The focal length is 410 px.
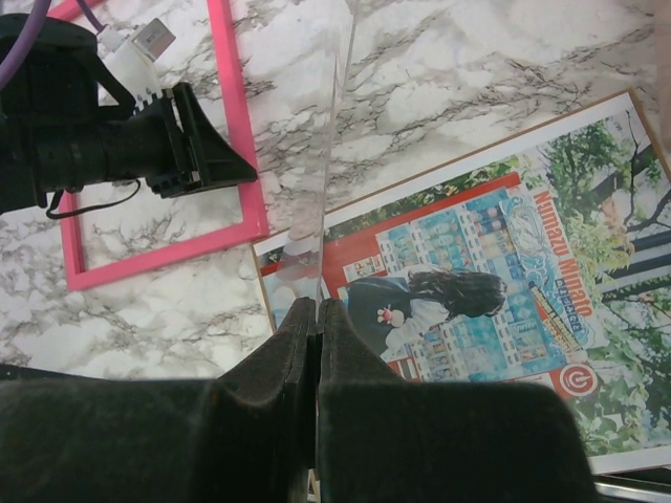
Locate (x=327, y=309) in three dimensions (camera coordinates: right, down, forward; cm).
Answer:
(-0.3, 1.7, 12.9)

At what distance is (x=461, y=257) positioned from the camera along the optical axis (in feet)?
1.29

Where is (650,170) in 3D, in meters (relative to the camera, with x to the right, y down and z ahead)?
(0.262, -0.070, 0.341)

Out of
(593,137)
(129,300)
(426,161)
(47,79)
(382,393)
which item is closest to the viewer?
(382,393)

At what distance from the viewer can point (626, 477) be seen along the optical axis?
33.6 centimetres

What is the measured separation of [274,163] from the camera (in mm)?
483

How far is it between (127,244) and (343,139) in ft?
1.11

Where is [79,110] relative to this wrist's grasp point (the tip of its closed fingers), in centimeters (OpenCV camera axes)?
(-18.7, -12.6, 15.4)

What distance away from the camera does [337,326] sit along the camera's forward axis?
0.365ft

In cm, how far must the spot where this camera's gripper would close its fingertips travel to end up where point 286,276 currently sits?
32.0

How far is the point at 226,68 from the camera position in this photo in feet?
1.63

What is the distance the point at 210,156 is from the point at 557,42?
0.35m

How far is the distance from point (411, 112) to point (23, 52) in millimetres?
322

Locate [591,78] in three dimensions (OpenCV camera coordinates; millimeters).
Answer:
(226, -157, 363)

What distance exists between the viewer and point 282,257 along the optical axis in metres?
0.47

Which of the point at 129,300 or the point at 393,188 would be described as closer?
the point at 393,188

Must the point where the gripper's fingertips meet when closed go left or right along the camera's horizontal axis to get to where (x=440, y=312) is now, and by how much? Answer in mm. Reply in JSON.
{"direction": "right", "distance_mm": 105}

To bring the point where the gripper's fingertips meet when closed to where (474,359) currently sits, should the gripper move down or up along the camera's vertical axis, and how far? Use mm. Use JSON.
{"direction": "down", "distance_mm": 80}

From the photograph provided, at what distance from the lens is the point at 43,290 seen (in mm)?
631

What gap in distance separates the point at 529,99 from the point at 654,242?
6.50 inches

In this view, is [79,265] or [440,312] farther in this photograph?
[79,265]

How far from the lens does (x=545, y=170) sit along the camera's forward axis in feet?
1.21

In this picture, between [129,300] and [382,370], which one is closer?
[382,370]

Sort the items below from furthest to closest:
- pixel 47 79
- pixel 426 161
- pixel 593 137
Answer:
1. pixel 426 161
2. pixel 593 137
3. pixel 47 79

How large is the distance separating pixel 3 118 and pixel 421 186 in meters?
0.34

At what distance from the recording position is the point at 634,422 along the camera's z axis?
13.16 inches

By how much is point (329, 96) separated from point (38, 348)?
58.4 cm
